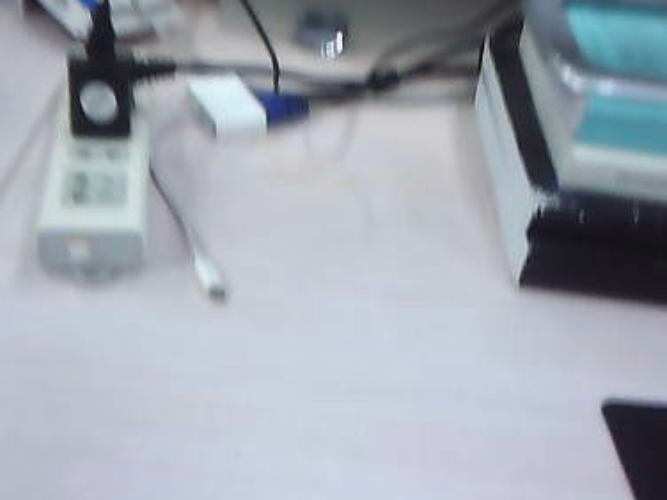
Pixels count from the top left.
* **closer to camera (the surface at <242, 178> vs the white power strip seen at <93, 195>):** the white power strip seen at <93, 195>
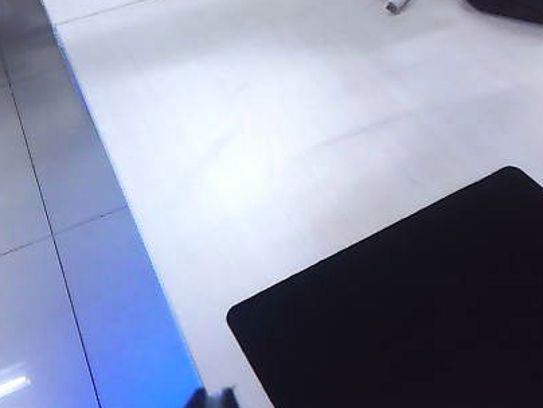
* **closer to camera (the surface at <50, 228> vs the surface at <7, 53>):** the surface at <50, 228>
